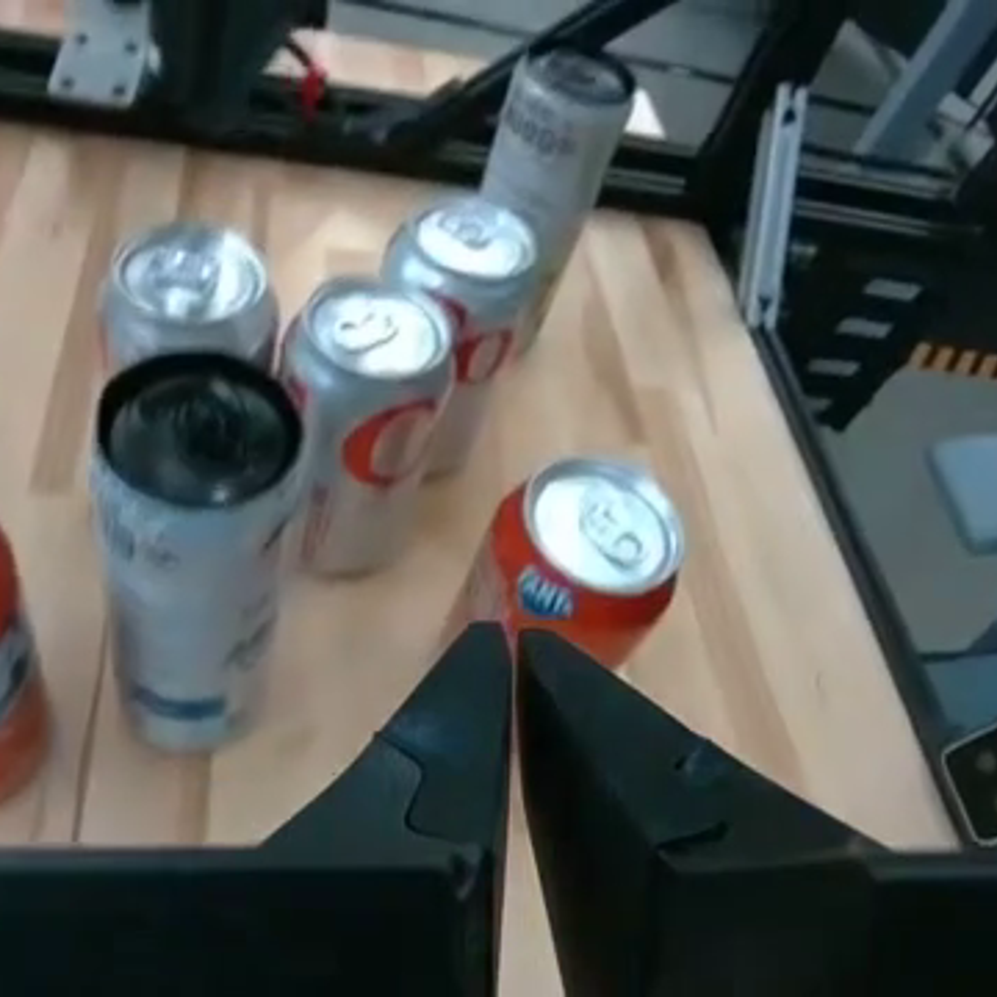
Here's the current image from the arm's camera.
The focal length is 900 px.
Q1. With the gripper fingers opening to 0.1 m, is the tall silver can at 198,455 too wide to fit between them? Return a boolean.
A1. false

Q2. For the white can at 569,106 to end up at the tall silver can at 198,455, does it shift right or left?
A2. left

Q3. In the image, to move the white can at 569,106 to the tall silver can at 198,455, is the direction down or up?
A3. down

Q4. To end up at the white can at 569,106, does the tall silver can at 198,455 have to move farther from the camera or closer to it?
A4. farther

